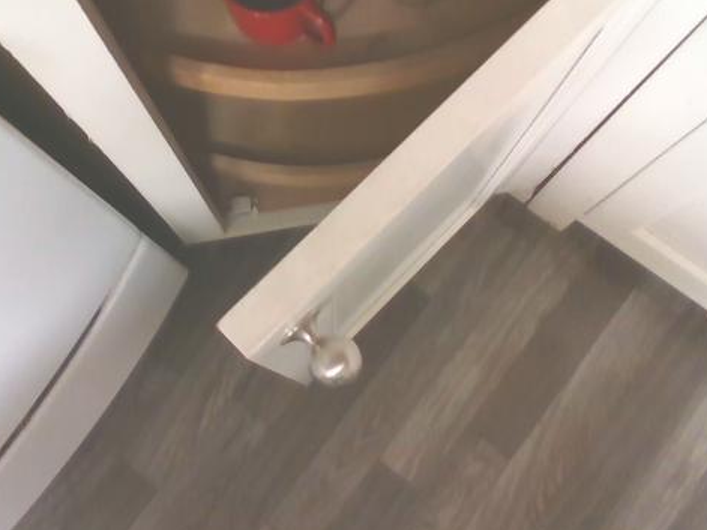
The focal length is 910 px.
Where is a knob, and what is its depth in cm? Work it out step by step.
Pixel: (336, 358)
Edges: (310, 366), (342, 337)
Size in the image = √((342 - 310)² + (366 - 337)²) = 43 px
Physical size ≈ 1.9 cm
Depth = focal length × physical size / size in the image = 910 × 1.9 / 43 = 40.2 cm
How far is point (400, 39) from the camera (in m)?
0.77
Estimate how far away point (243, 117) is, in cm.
103.7
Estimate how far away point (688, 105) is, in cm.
73.1
